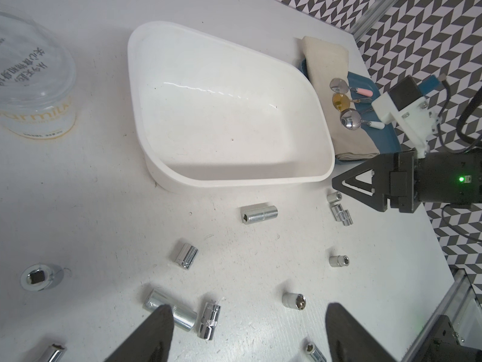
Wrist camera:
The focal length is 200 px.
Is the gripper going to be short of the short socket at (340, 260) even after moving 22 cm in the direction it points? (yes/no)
No
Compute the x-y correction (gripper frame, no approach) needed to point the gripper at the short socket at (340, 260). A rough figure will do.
Aligning the claw with the short socket at (340, 260) in gripper coordinates takes 16 cm to the right and 14 cm down.
